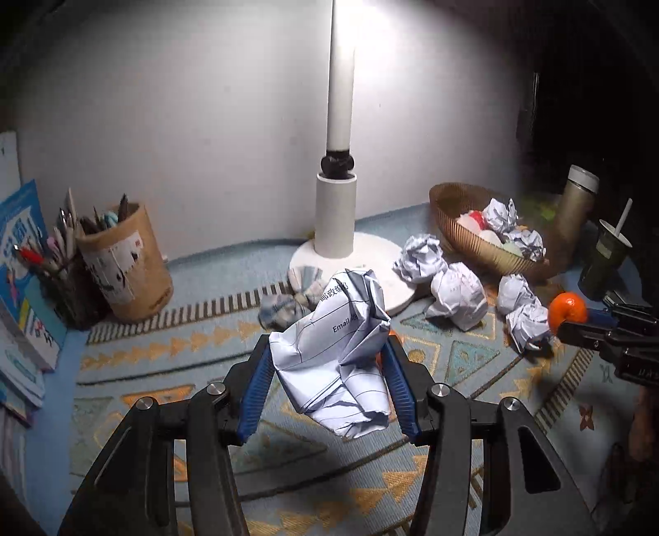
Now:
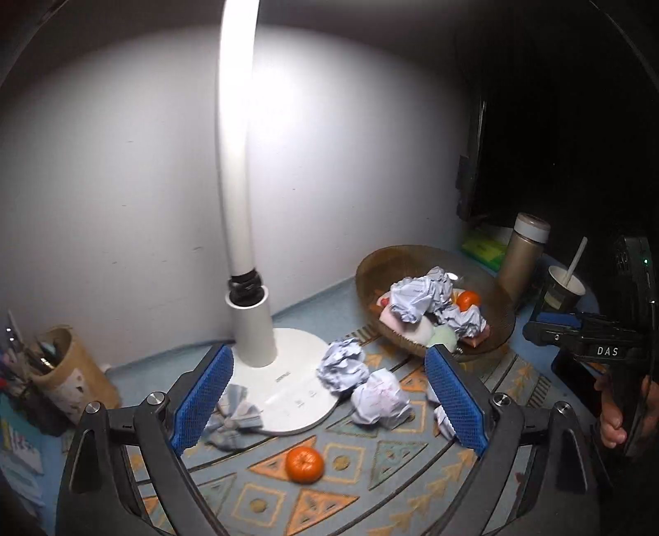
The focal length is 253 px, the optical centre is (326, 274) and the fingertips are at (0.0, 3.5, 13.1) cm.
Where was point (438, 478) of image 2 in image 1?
[510, 390]
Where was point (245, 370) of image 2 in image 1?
[319, 260]
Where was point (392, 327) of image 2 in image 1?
[470, 229]
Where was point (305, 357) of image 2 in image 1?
[380, 257]
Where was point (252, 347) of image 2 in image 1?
[332, 232]
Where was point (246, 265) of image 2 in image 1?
[343, 143]
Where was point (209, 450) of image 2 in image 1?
[270, 332]
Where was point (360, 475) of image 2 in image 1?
[436, 371]
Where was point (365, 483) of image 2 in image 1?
[442, 379]
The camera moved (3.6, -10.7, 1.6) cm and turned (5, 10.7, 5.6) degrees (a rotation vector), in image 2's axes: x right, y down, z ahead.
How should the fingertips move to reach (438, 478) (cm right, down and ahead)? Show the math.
In image 1: (510, 390)
Lens distortion: too large to triangulate
Depth ≈ 18.7 cm
Right of the camera ≈ 12.1 cm
Down from the camera ≈ 22.1 cm
From the fingertips = (right, down, depth) - fingertips = (12.1, 22.1, 18.7) - (0.0, 3.5, 13.1) = (12.1, 18.6, 5.6) cm
Between the fingers? no
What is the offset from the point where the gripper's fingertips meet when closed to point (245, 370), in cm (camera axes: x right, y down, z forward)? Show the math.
In image 1: (319, 260)
Lens distortion: too large to triangulate
Depth ≈ 29.1 cm
Right of the camera ≈ -10.2 cm
Down from the camera ≈ 12.1 cm
From the fingertips = (right, down, depth) - fingertips = (-10.2, 12.1, 29.1) - (0.0, 3.5, 13.1) = (-10.2, 8.6, 16.0) cm
Between the fingers? no
